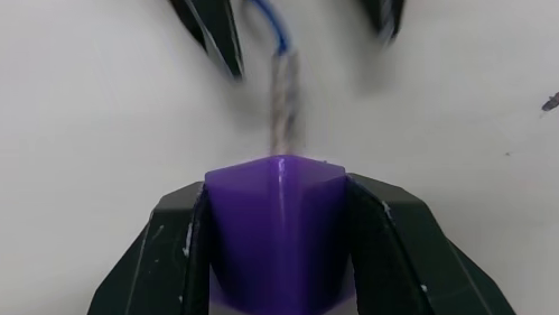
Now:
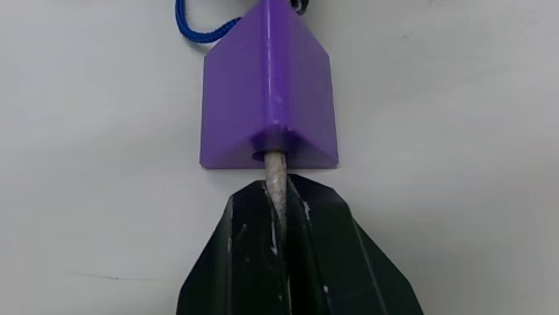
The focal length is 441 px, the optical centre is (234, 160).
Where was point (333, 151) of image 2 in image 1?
hidden
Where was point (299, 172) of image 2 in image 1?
on the gripper
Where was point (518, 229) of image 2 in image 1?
out of view
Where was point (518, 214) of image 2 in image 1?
out of view
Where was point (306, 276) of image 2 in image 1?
on the gripper
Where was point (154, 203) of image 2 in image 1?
hidden
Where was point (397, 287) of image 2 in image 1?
on the gripper
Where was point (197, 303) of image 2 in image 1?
on the gripper
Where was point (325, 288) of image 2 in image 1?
on the gripper
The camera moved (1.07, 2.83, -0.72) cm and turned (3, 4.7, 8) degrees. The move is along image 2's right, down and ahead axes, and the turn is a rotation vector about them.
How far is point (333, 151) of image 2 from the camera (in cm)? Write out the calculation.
Match in image 1: hidden, so can't triangulate
Estimated depth: about 9.9 cm
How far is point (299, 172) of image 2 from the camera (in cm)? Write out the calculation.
Match in image 1: it moves with the camera, so can't triangulate
Estimated depth: about 10.3 cm
